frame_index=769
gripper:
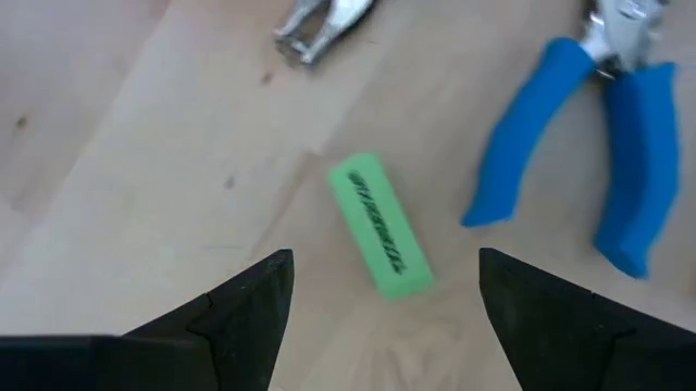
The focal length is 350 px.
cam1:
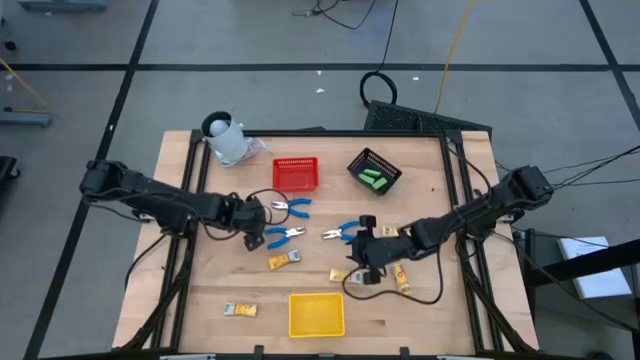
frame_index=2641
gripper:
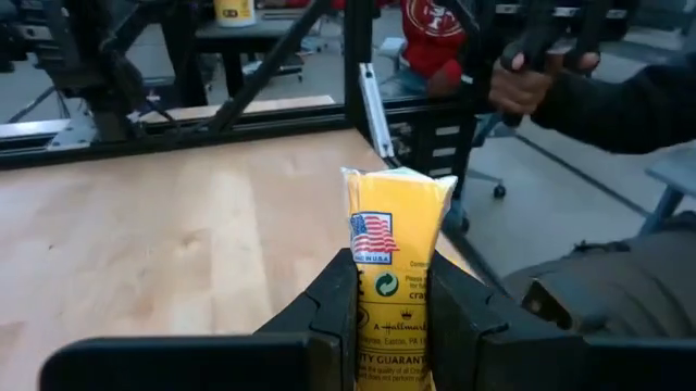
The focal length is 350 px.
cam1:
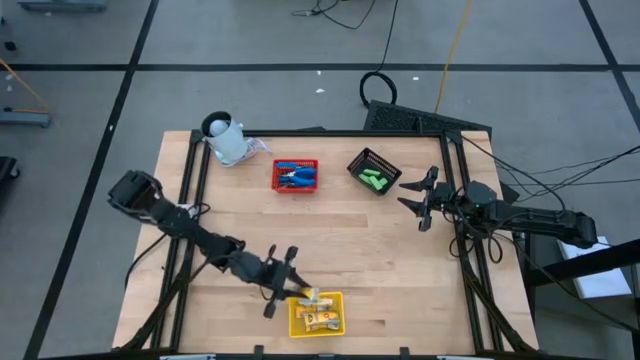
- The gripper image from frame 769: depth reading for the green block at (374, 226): 142 millimeters
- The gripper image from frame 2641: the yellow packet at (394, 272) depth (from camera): 90 millimeters
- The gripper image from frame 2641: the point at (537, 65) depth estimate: 463 millimeters
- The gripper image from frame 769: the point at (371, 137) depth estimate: 155 millimeters
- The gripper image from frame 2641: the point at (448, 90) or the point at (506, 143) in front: the point at (448, 90)
